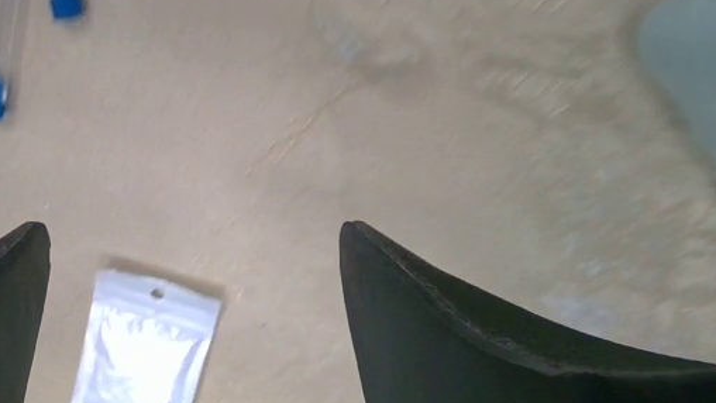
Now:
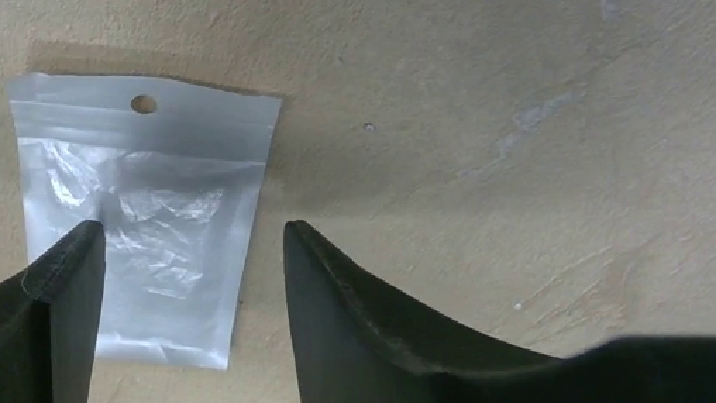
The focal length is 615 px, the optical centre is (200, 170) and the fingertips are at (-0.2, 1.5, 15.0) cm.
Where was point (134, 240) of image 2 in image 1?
[136, 370]
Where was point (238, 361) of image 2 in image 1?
out of view
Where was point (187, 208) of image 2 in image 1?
[168, 354]
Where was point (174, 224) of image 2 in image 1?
[159, 364]
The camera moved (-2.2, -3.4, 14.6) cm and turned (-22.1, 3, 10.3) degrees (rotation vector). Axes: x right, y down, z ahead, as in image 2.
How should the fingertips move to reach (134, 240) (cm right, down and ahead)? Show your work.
Same point in image 1: (136, 370)
Lens distortion: small
Corrected for the turn = (136, 370) rotated by (22.1, -3, -10.3) degrees = (121, 138)
Parallax in y = 138 - 240 = -102 px
Pixels from centre = 138 - 170 = -32 px
Depth = (focal length · move down - pixels from centre · move ahead) / parallax = (615 · (-3.4) - (-32) · 14.6) / (-102) = (-2091 - (-467.2)) / (-102) = -1623.8 / (-102) = 15.9 cm
Right of the camera = (x - centre x) · depth / focal length = (134 - 200) · 15.9 / 615 = -1.7 cm
Down from the camera = (y - centre y) · depth / focal length = (240 - 170) · 15.9 / 615 = 1.8 cm
Offset = (right, down, depth) - fingertips = (-1.7, 1.8, 15.9) - (-0.2, 1.5, 15.0) = (-1.5, 0.3, 0.9) cm
If I closed now, would that point be between the fingertips? yes
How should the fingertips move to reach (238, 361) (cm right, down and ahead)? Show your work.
Same point in image 1: out of view, so can't triangulate
Estimated depth ≈ 19.5 cm
Right of the camera = (x - centre x) · depth / focal length = (238 - 200) · 19.5 / 615 = 1.2 cm
Down from the camera = (y - centre y) · depth / focal length = (361 - 170) · 19.5 / 615 = 6.1 cm
Offset = (right, down, depth) - fingertips = (1.2, 6.1, 19.5) - (-0.2, 1.5, 15.0) = (1.4, 4.6, 4.5) cm
If I closed now, would that point be between the fingertips? no
